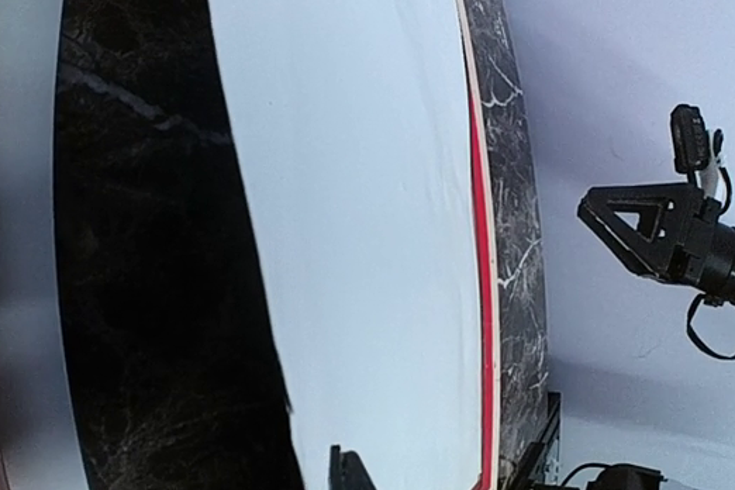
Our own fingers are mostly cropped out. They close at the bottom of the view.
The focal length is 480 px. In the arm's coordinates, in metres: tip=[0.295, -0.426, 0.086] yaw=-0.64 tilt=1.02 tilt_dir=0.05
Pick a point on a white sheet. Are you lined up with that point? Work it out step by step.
White sheet: pixel (337, 30)
Going straight down, the gripper lands at: (144, 414)
Error right in the image: about 0.093 m
Error up in the image: about 0.164 m
Image right, in the arm's axes = (cos(yaw), sin(yaw)) = (cos(-0.64), sin(-0.64)) = (0.802, -0.597)
Image up, in the arm's axes = (-sin(yaw), cos(yaw)) = (0.597, 0.802)
Move = error right * image right + error up * image up = 0.093 * (0.802, -0.597) + 0.164 * (0.597, 0.802) = (0.172, 0.076) m
Target = tip + move = (0.295, -0.426) + (0.172, 0.076) = (0.467, -0.350) m
Length of the move = sqrt(0.172^2 + 0.076^2) = 0.188 m
Lined up (within 0.02 m)? 0.188 >= 0.02, so no
